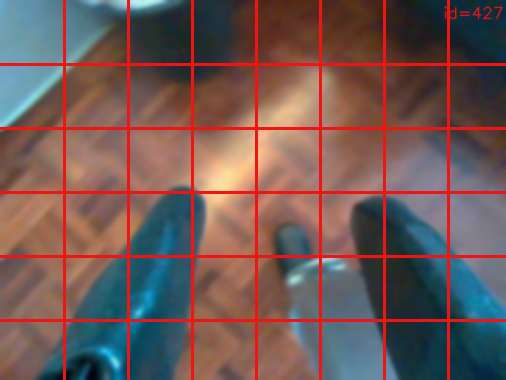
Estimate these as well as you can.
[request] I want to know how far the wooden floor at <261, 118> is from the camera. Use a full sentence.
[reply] The wooden floor at <261, 118> has a depth from the camera of 27.1 inches.
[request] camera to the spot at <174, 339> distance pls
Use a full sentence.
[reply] The distance between the lens and the spot at <174, 339> is 2.7 inches.
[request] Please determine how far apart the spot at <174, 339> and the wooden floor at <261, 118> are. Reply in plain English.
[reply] Straight-line distance, the spot at <174, 339> to the wooden floor at <261, 118>: 25.4 inches.
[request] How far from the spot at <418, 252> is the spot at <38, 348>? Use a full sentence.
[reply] The 3D distance between the spot at <38, 348> and the spot at <418, 252> comes to 31.3 inches.
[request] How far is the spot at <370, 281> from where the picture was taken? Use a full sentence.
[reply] The spot at <370, 281> is at a depth of 3.6 inches.
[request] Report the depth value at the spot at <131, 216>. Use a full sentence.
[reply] Along the camera's viewing axis, the spot at <131, 216> is 26.1 inches out.
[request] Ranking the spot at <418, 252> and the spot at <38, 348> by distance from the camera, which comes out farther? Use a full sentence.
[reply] Comparing the spot at <38, 348> and the spot at <418, 252>, the more distant object is the spot at <38, 348>.
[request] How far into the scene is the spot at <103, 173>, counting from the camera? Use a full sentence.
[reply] In camera coordinates, the spot at <103, 173> has a depth of 26.6 inches.
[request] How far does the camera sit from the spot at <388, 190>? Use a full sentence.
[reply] Measured from the camera, the spot at <388, 190> is 26.2 inches away.
